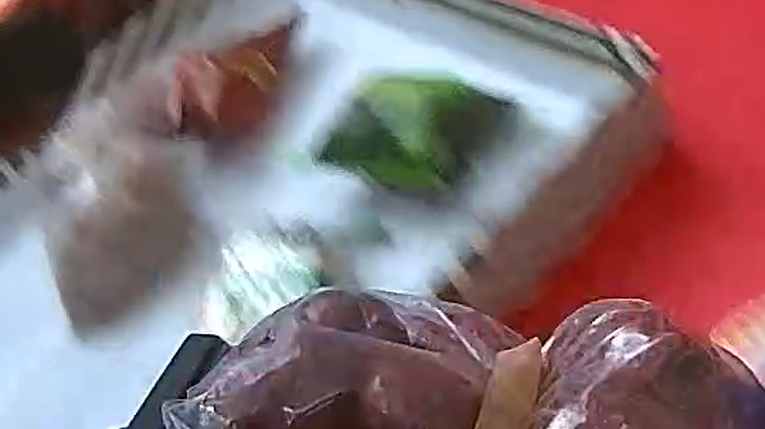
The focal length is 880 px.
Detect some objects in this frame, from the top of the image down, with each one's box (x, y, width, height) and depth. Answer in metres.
1. dark red snack packet: [126, 17, 172, 123], 0.316 m
2. green snack packet: [317, 75, 199, 122], 0.264 m

